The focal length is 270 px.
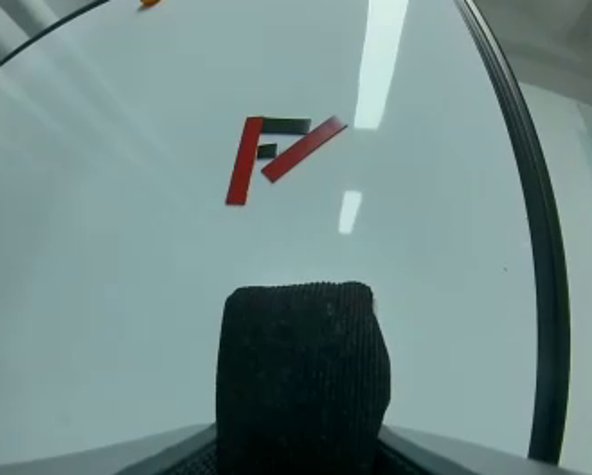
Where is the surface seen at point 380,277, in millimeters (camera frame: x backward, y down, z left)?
(-115, 17, -37)

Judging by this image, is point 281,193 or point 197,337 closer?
point 197,337

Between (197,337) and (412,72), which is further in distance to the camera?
(412,72)

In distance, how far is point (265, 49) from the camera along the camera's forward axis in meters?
0.179

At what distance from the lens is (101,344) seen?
0.388 ft

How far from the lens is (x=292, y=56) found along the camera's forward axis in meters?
0.172

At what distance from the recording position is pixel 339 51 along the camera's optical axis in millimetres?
170

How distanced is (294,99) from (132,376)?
0.574 feet

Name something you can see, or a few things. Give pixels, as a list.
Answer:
- eraser (297, 420)

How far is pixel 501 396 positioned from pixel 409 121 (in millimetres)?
146

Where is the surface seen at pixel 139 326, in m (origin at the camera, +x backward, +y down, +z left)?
(-0.119, 0.042, 0.079)

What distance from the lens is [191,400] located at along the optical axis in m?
0.104

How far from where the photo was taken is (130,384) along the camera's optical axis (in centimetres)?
10.9

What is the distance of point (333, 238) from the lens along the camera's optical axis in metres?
0.124

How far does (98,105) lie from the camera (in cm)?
18.7

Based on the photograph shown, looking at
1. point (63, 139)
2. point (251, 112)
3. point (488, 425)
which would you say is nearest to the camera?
point (488, 425)

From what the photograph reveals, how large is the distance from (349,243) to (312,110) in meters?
0.082

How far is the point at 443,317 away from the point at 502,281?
0.036 metres
